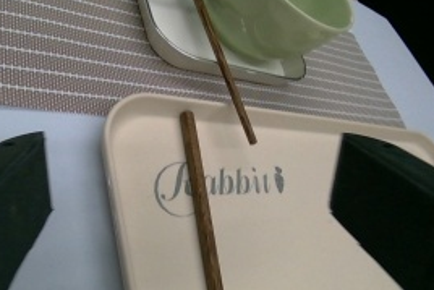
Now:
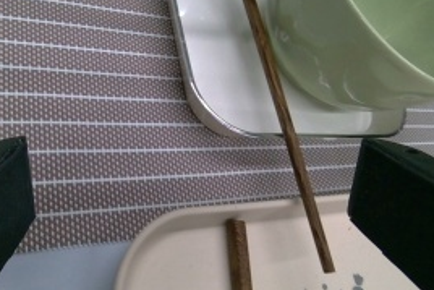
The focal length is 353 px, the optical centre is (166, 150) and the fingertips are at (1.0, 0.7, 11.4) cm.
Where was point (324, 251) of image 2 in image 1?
[250, 130]
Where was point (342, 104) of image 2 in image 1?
[259, 53]
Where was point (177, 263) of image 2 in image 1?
[145, 134]
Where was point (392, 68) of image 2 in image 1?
[286, 13]
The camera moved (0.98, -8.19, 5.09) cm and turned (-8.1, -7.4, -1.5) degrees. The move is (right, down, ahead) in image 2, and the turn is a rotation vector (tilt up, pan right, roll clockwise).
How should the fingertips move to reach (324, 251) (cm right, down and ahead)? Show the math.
Match in image 1: (250, 130)
Lens distortion: small
Without the rotation = (250, 130) rotated by (8.1, 7.4, 1.5) degrees = (303, 80)
Parallax in y = 80 - 251 = -171 px
Pixels from centre = 80 - 150 = -70 px
Depth = (focal length * move down - pixels from centre * move ahead) / parallax = (353 * (-8.19) - (-70) * 5.09) / (-171) = (-2891.07 - (-356.3)) / (-171) = -2534.77 / (-171) = 14.8 cm
Right of the camera = (x - centre x) * depth / focal length = (324 - 166) * 14.8 / 353 = 6.6 cm
Down from the camera = (y - centre y) * depth / focal length = (251 - 150) * 14.8 / 353 = 4.2 cm
Offset = (right, down, depth) - fingertips = (6.6, 4.2, 14.8) - (1.0, 0.7, 11.4) = (5.6, 3.5, 3.4) cm
If I closed now, would that point be between the fingertips? no
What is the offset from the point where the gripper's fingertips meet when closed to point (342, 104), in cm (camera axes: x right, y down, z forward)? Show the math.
Match in image 1: (259, 53)
Lens distortion: small
Without the rotation = (259, 53) rotated by (8.1, 7.4, 1.5) degrees = (320, -6)
Parallax in y = -6 - 104 = -110 px
Pixels from centre = -6 - 150 = -156 px
Depth = (focal length * move down - pixels from centre * move ahead) / parallax = (353 * (-8.19) - (-156) * 5.09) / (-110) = (-2891.07 - (-794.04)) / (-110) = -2097.03 / (-110) = 19.1 cm
Right of the camera = (x - centre x) * depth / focal length = (342 - 166) * 19.1 / 353 = 9.5 cm
Down from the camera = (y - centre y) * depth / focal length = (104 - 150) * 19.1 / 353 = -2.5 cm
Offset = (right, down, depth) - fingertips = (9.5, -2.5, 19.1) - (1.0, 0.7, 11.4) = (8.5, -3.2, 7.7) cm
If I closed now, would that point be between the fingertips? no
